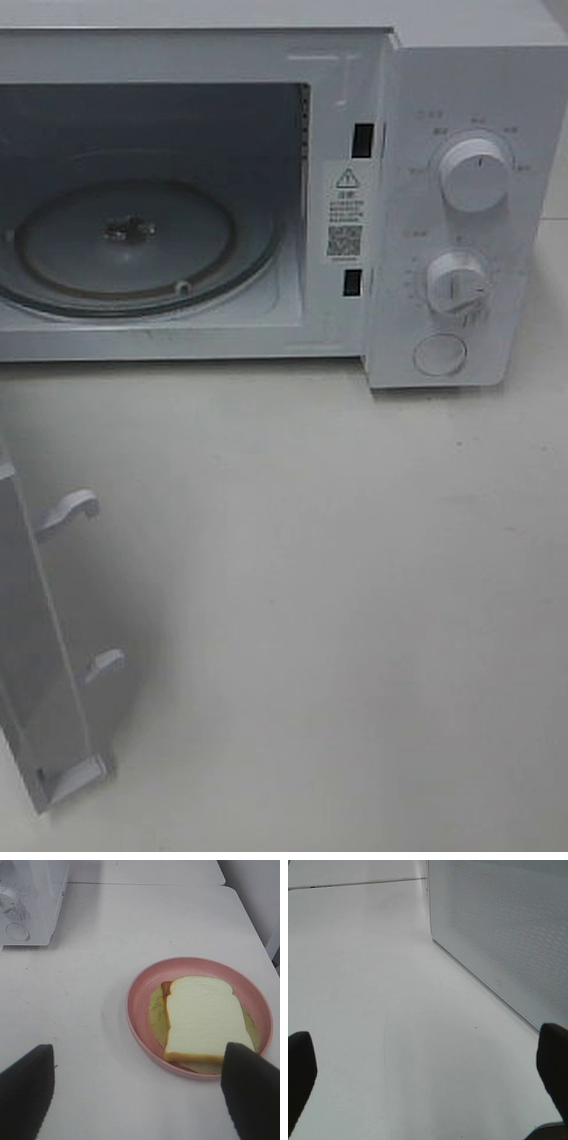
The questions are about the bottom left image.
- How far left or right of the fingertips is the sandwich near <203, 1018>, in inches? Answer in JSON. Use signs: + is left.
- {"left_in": -3.5}
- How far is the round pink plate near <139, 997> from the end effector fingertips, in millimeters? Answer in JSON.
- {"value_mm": 327}
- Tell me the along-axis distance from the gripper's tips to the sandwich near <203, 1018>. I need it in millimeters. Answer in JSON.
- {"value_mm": 237}
